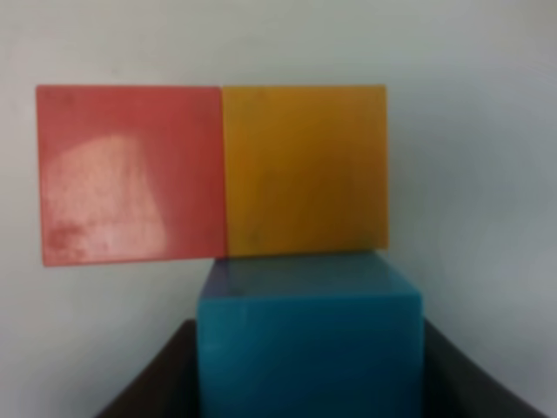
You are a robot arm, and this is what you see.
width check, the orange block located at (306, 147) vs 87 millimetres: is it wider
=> No
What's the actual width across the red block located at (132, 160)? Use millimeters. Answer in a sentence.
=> I'd estimate 41 millimetres.
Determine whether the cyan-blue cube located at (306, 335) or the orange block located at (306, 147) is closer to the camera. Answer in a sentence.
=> The cyan-blue cube is closest.
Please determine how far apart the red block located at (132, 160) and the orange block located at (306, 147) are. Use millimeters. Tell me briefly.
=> About 41 millimetres apart.
